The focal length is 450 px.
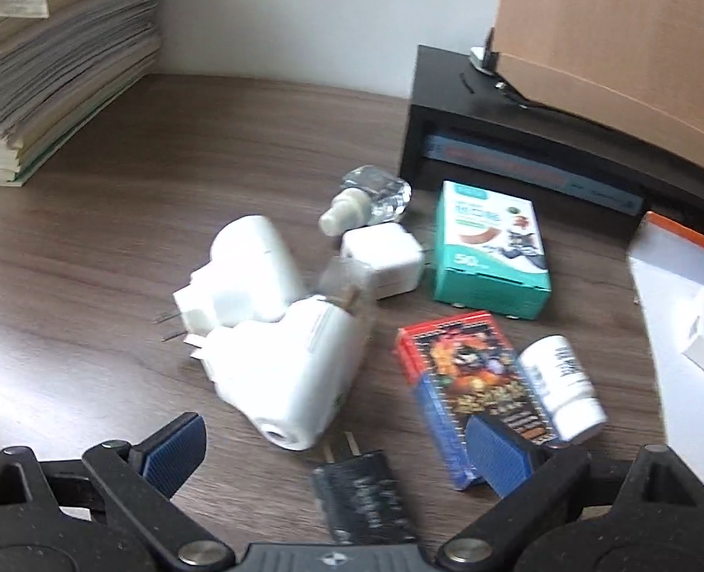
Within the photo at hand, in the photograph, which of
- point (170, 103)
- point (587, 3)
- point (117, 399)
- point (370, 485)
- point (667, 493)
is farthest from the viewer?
point (170, 103)

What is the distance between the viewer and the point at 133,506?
0.067 metres

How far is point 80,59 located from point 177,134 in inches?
5.76

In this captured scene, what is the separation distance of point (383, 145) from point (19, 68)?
35.7 centimetres

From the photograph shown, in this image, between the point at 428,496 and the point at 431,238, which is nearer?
the point at 428,496

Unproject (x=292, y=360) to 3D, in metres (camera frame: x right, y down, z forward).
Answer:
(-0.025, 0.031, 0.185)

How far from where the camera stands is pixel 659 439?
8.95 inches

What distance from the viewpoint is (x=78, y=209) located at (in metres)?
0.318

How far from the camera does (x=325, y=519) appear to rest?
175mm

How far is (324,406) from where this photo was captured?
0.613ft

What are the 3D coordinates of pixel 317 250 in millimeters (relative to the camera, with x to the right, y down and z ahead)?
(-24, -25, 309)

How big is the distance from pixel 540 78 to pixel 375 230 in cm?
21.5

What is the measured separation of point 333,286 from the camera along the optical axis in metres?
0.226

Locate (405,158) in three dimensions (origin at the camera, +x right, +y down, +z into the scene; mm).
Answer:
(44, -104, 357)

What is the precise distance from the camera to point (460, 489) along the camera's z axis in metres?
0.198

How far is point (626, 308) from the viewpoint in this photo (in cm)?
30.9

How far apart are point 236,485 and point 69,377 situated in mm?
118

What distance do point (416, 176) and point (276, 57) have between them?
0.280m

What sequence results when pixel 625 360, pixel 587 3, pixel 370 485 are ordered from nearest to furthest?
pixel 370 485 → pixel 625 360 → pixel 587 3

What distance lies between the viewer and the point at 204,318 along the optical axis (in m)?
0.216

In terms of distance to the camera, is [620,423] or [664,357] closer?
[620,423]

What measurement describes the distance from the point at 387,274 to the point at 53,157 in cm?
36.1

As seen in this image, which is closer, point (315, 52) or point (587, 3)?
point (587, 3)
